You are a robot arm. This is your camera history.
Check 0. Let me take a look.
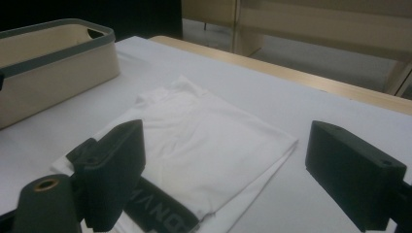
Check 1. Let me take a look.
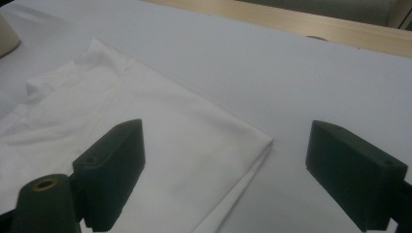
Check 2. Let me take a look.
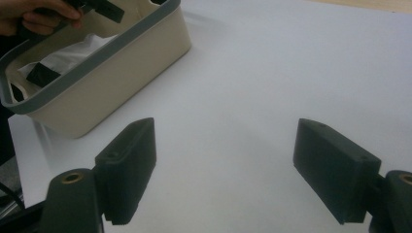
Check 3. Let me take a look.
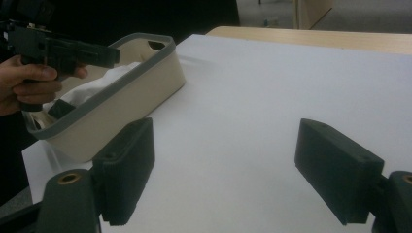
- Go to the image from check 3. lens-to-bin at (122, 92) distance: 33.4 cm.
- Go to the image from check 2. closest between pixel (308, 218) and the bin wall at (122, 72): Pixel (308, 218).
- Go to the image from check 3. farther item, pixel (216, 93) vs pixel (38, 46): Pixel (216, 93).
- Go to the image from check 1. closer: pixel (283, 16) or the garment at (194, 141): The garment at (194, 141).
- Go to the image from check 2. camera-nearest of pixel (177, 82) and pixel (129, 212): Pixel (129, 212).
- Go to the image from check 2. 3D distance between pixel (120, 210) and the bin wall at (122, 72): 25.5 cm.
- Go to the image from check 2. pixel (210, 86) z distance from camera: 29.3 cm.
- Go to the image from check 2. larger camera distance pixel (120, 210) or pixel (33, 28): Pixel (33, 28).
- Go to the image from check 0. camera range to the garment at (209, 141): 30.1 cm.
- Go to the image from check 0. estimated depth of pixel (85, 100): 38.3 cm.
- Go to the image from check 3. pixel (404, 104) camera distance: 24.5 cm.
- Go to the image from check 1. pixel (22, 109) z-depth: 22.9 cm.
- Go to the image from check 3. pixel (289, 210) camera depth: 20.2 cm.
